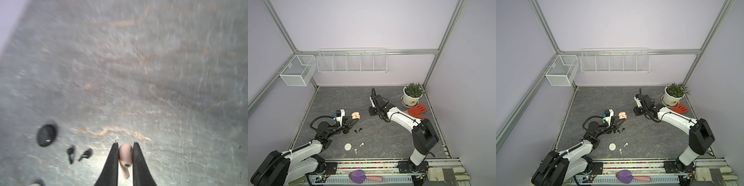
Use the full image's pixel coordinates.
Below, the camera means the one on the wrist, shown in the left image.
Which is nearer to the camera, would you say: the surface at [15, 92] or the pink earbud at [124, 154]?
the pink earbud at [124, 154]
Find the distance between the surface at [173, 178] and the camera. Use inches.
about 7.4 in
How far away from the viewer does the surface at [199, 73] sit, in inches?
about 8.1 in
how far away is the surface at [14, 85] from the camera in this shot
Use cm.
about 34.3 cm
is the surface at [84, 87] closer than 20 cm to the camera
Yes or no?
no
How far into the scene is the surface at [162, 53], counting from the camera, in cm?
about 23.1 cm
